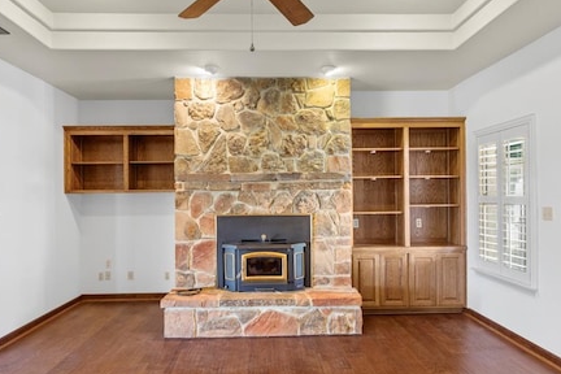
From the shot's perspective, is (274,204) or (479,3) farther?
(274,204)

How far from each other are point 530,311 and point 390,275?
4.83ft

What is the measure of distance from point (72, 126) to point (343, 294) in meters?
4.01

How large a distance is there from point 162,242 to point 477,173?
4121 millimetres

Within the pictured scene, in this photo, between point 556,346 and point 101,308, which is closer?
point 556,346

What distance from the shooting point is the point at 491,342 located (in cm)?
385

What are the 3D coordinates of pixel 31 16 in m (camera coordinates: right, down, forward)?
(-2.05, -1.40, 3.23)

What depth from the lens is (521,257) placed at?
12.4 ft

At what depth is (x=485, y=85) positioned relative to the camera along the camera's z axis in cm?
443

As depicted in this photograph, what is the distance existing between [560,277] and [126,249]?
496 centimetres

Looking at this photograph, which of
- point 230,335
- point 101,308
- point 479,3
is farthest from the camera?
point 101,308

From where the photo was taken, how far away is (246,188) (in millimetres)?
4380

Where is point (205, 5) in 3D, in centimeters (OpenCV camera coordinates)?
(-45, -108, 238)

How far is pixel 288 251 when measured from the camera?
4.19 metres

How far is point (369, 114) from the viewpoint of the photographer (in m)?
5.22

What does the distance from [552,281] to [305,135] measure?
267cm

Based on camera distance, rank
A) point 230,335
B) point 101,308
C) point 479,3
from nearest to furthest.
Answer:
point 479,3 < point 230,335 < point 101,308

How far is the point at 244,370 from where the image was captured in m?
3.22

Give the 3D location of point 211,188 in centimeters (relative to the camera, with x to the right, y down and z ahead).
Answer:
(-78, 3, 435)

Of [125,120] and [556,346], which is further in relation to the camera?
[125,120]

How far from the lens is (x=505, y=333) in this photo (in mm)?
3982

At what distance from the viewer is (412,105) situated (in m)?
5.27

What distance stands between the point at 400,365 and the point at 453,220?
7.79ft
